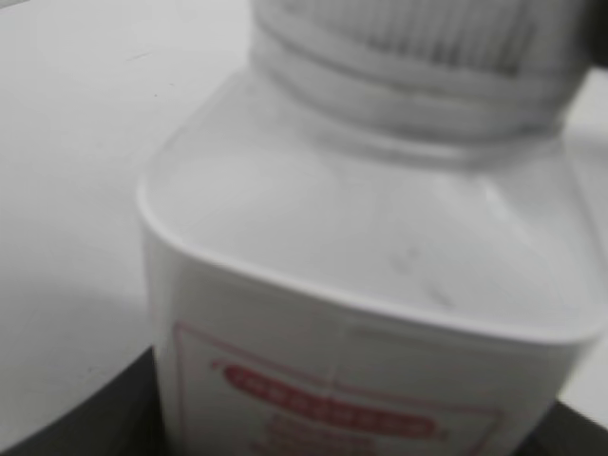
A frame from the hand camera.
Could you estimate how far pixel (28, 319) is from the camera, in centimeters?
16.4
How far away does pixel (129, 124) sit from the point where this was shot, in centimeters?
25.3
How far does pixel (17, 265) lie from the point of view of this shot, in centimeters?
17.8
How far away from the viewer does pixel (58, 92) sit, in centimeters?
26.3
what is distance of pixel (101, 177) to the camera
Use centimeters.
22.0
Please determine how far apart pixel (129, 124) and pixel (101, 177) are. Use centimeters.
4.5
